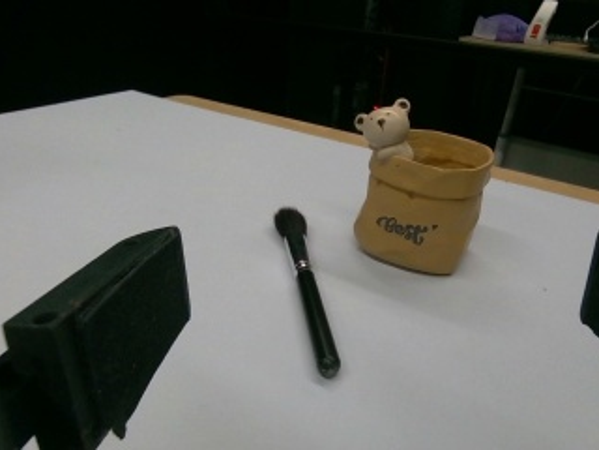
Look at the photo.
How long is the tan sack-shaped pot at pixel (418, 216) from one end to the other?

0.100 m

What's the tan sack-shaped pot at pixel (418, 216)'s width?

0.071 m

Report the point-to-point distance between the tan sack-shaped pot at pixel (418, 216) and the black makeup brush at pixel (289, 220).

0.098 m

